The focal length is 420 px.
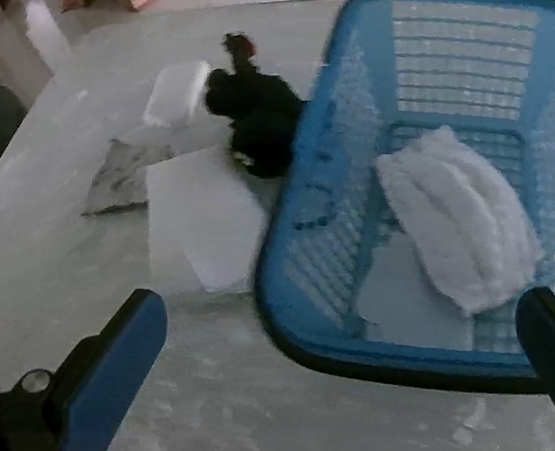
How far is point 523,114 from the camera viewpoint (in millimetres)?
294

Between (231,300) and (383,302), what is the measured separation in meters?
0.114

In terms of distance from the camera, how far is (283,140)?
31.2 centimetres

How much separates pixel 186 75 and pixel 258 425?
1.171 ft

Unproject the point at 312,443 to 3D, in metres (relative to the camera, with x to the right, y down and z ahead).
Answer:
(0.017, 0.144, 0.248)

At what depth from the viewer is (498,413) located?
0.220 meters

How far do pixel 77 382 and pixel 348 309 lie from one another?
0.222 meters

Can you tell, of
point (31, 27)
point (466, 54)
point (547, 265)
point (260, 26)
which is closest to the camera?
point (547, 265)

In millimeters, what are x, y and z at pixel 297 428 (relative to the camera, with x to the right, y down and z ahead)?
(9, 135, 255)

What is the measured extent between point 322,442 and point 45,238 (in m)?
0.337

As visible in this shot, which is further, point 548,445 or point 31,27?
point 31,27

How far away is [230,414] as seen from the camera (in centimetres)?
27.1

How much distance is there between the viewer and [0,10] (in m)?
2.219

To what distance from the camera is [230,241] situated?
11.83 inches

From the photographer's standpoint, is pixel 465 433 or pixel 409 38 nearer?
pixel 465 433

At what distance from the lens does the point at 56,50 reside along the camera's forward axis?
1.520 m

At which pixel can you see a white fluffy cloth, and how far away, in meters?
(460,225), 0.258 meters

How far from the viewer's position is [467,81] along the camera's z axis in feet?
0.958
